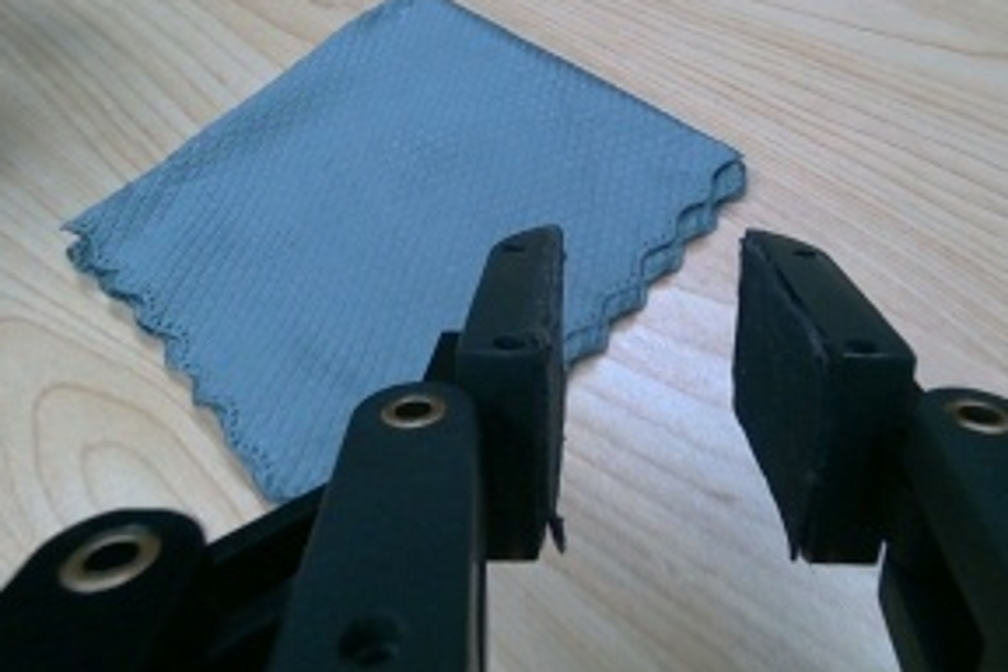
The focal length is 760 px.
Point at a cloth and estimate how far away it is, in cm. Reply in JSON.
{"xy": [288, 250], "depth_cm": 18.5}
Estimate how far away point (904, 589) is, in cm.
6.9
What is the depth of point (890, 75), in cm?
20.5
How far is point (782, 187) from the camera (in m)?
0.186
